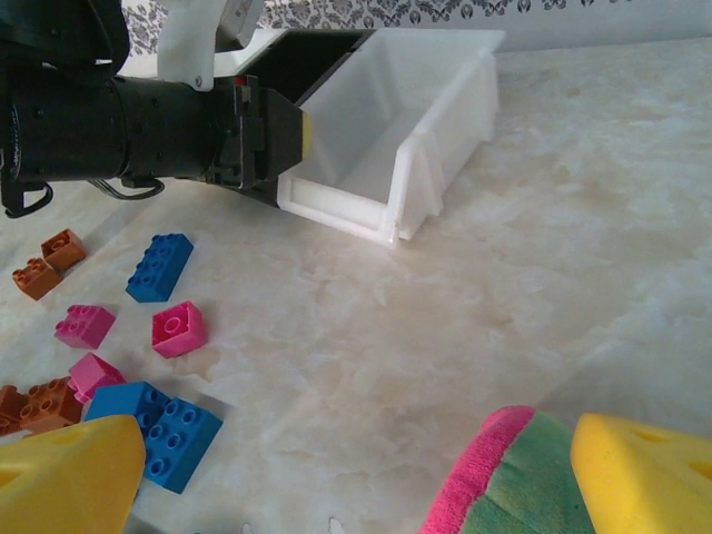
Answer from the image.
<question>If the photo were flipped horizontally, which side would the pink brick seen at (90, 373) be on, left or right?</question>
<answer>right</answer>
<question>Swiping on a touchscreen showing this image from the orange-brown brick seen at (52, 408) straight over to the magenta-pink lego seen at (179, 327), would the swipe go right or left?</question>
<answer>right</answer>
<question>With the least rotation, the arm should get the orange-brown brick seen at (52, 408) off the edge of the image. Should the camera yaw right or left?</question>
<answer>right</answer>
